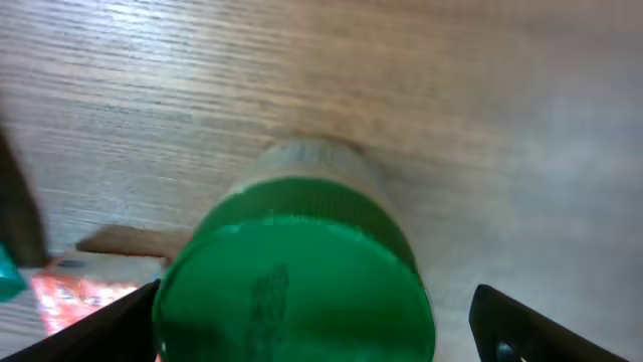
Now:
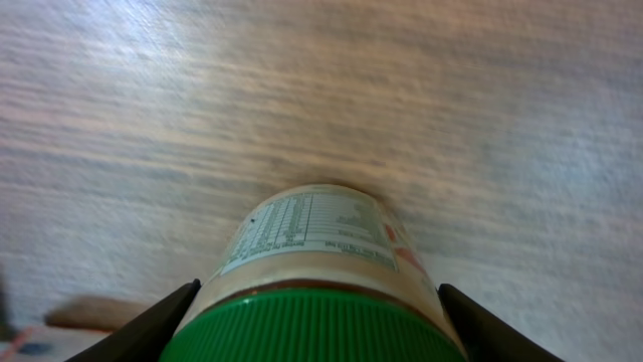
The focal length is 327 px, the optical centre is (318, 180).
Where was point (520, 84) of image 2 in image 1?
[459, 34]
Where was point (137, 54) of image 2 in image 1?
[150, 15]
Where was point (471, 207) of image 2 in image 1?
[424, 139]
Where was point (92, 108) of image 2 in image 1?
[114, 61]
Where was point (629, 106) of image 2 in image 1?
[546, 50]
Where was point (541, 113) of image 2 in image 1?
[476, 57]
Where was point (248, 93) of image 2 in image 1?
[240, 45]
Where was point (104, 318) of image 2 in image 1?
[126, 245]
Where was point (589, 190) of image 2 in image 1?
[520, 123]
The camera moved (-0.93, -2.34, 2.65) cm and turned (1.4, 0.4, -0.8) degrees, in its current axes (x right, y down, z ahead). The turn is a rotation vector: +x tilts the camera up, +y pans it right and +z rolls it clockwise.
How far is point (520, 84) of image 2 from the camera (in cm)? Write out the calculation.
In image 1: (459, 34)
Lens distortion: small
Corrected for the turn = (459, 34) rotated by (-1.4, -0.4, 0.8) degrees = (457, 46)
Shift in x = 457 - 520 = -63 px
Pixels from centre = 457 - 318 = 139 px
Depth = (focal length * move right - pixels from centre * move ahead) / shift = (327 * (-0.93) - 139 * 2.65) / (-63) = (-304.11 - 368.35) / (-63) = -672.46 / (-63) = 10.7 cm
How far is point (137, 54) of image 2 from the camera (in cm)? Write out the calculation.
In image 1: (150, 15)
Lens distortion: small
Corrected for the turn = (150, 15) rotated by (-1.4, -0.4, 0.8) degrees = (151, 22)
Shift in y = 22 - 54 = -32 px
Pixels from centre = 22 - 180 = -158 px
Depth = (focal length * move down - pixels from centre * move ahead) / shift = (327 * (-2.34) - (-158) * 2.65) / (-32) = (-765.18 - (-418.7)) / (-32) = -346.48 / (-32) = 10.8 cm
